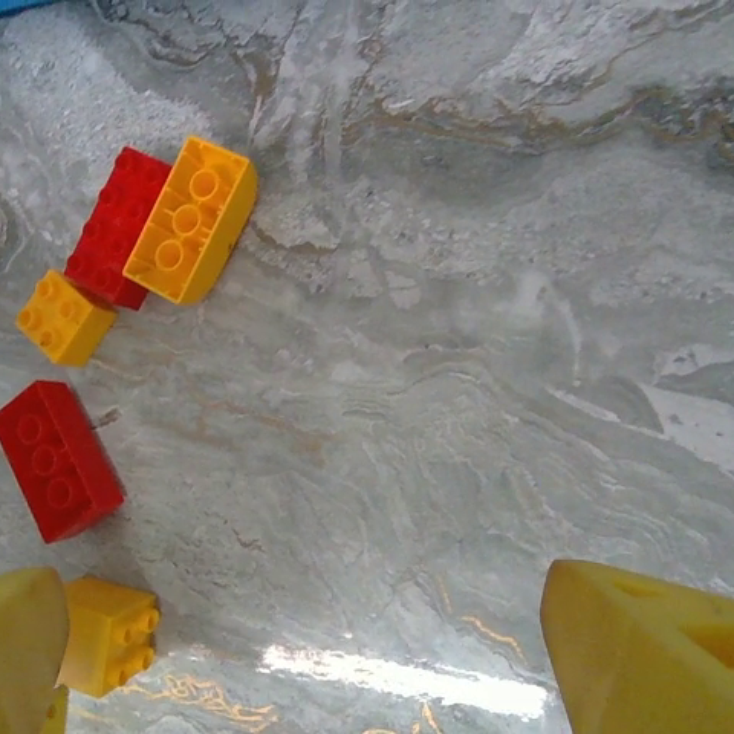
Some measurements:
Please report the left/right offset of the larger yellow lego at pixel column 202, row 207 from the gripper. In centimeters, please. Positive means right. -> -4.0
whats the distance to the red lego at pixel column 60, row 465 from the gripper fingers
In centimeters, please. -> 19.1
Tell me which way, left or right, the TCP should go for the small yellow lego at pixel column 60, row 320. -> left
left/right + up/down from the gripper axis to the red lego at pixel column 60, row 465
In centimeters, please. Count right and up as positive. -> (-10.2, -7.4)
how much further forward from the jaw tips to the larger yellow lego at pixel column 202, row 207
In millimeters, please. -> 181
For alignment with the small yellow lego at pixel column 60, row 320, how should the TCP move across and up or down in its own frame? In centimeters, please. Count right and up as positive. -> (-10.6, -2.1)
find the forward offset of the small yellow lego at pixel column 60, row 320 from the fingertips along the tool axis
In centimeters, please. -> 17.8
